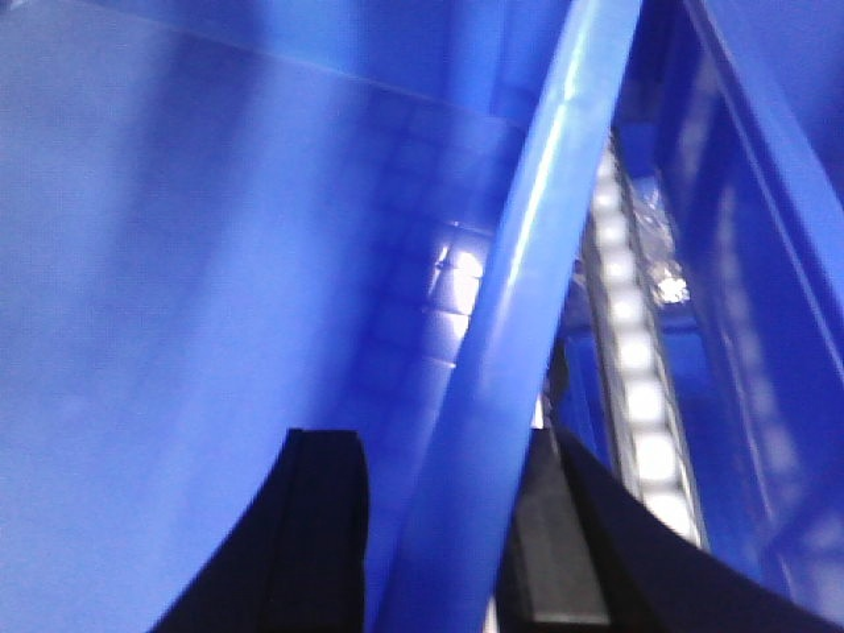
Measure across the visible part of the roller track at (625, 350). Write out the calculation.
Real size: about 4.1 cm
Endpoints: (598, 356), (659, 343)
Size in pixels = sqrt((659 - 598)^2 + (356 - 343)^2) = 62 px
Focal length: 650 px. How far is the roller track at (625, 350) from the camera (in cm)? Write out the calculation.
Distance = focal length * real size / size in pixels = 650 * 4.1 / 62 = 43.0 cm
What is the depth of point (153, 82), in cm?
34.9
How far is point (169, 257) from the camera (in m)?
0.31
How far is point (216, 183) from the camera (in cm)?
32.5
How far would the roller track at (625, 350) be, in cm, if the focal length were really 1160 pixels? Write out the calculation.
Distance = focal length * real size / size in pixels = 1160 * 4.1 / 62 = 76.7 cm
